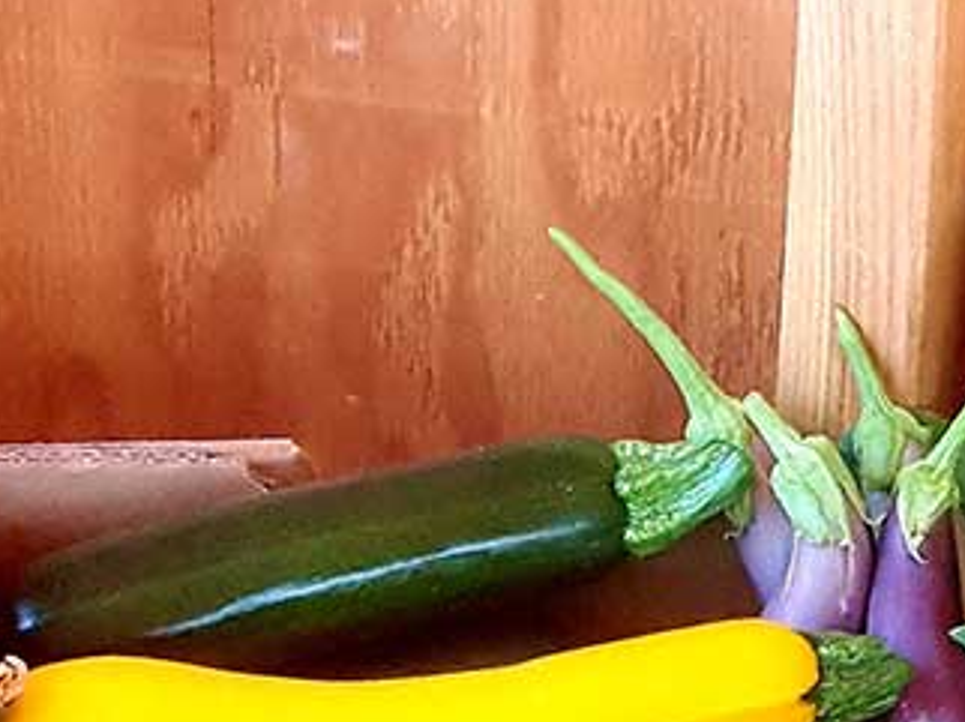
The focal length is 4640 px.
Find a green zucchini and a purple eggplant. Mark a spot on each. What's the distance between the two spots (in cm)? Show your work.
Green zucchini: at (373, 552), depth ≈ 116.1 cm
Purple eggplant: at (948, 693), depth ≈ 115.2 cm
Difference in the image plane ≈ 14.8 cm
Depth difference = 116.1 − 115.2 = 0.9 cm
Distance = √(difference in the image plane² + depth difference²) = √(14.8² + 0.9²) = 14.8 cm
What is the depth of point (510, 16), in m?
1.220
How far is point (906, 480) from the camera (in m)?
1.146
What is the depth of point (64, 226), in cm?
126.0
